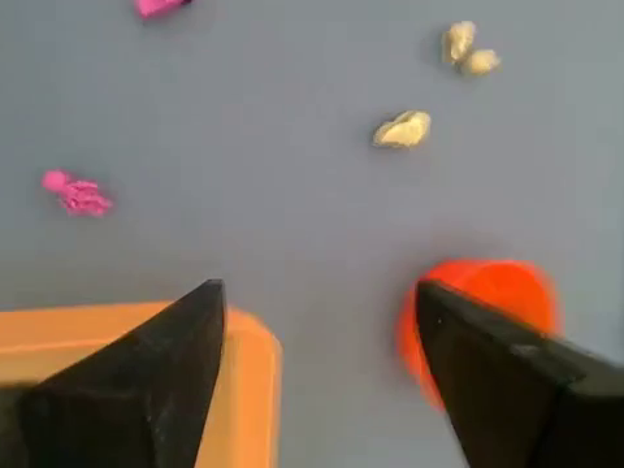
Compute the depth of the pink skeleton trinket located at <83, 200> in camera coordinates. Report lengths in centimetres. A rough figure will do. Estimated at 23 centimetres.
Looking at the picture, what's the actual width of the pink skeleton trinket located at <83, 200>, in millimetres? Something like 19 millimetres.
